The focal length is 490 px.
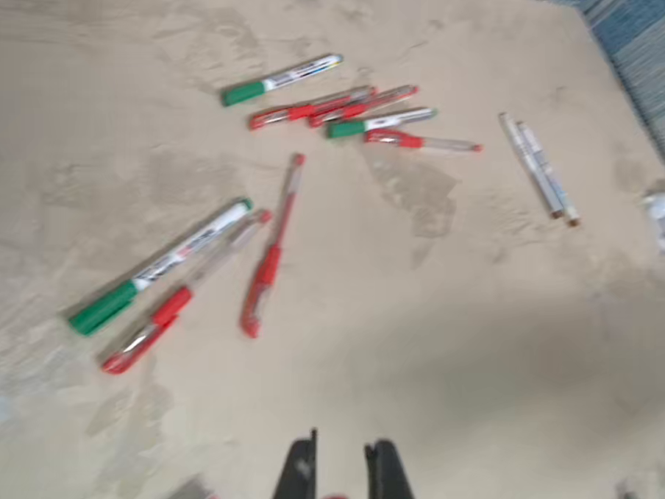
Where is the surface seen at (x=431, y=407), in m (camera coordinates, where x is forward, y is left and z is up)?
(0.403, -0.078, -0.113)

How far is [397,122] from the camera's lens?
1.586 ft

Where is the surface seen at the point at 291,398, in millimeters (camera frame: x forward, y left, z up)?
(355, 28, -93)

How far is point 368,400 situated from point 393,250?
12.1 cm

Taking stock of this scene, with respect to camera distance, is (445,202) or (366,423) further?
(445,202)

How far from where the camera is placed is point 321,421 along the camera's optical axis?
359 millimetres

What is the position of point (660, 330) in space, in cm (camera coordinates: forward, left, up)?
(57.9, -38.3, -8.6)

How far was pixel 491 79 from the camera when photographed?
1.966 feet

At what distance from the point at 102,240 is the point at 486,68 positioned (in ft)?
1.605

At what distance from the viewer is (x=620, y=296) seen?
1.852ft

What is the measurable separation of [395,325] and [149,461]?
7.78 inches

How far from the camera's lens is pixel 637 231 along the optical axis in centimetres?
63.0

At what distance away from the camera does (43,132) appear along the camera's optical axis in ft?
1.099

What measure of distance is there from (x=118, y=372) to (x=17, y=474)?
0.063 metres

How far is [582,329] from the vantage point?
51.4 centimetres

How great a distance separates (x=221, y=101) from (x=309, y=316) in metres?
0.180

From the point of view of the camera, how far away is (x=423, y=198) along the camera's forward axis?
0.475m

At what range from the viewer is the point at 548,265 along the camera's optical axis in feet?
1.725

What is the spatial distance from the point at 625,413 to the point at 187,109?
0.493 metres

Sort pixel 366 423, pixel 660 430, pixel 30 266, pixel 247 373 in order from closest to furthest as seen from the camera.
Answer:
pixel 30 266 < pixel 247 373 < pixel 366 423 < pixel 660 430

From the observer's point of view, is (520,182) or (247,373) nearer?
(247,373)

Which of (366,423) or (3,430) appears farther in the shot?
(366,423)

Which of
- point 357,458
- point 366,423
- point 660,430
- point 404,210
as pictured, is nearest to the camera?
point 357,458
